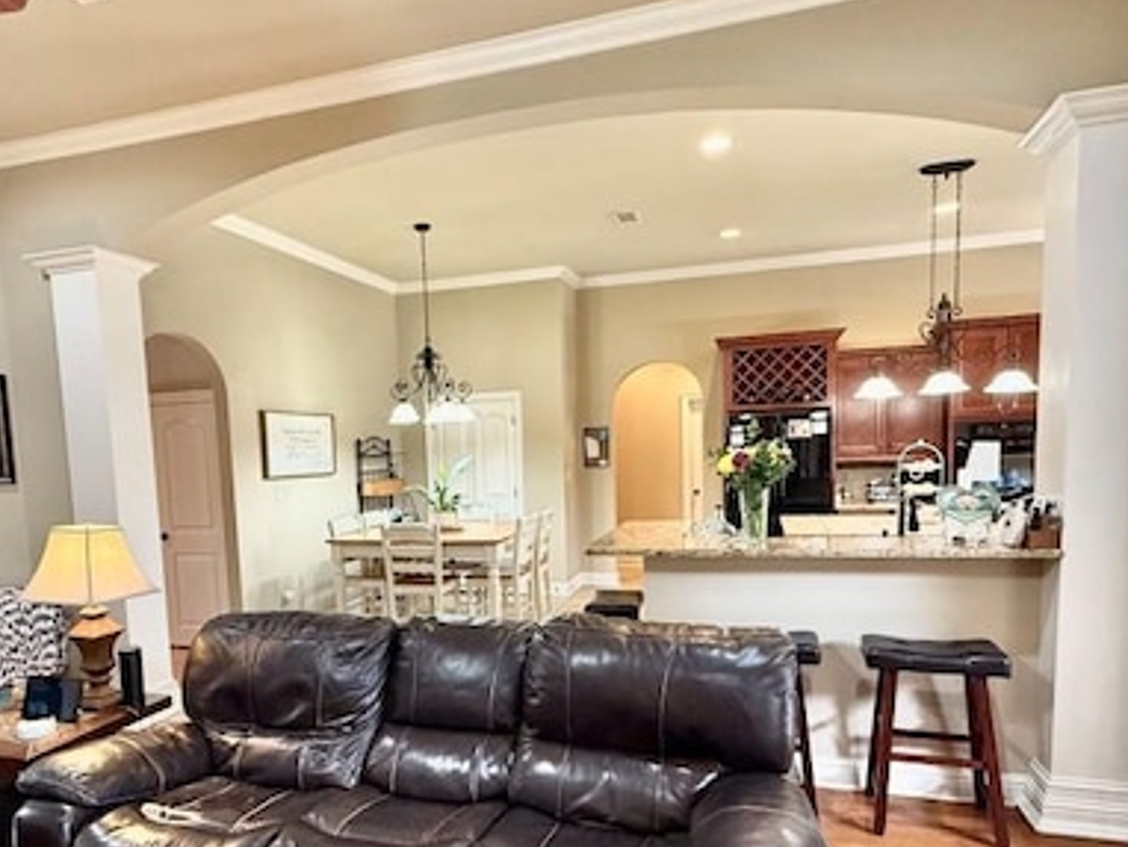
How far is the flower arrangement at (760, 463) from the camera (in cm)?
352.0
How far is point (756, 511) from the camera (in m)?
3.594
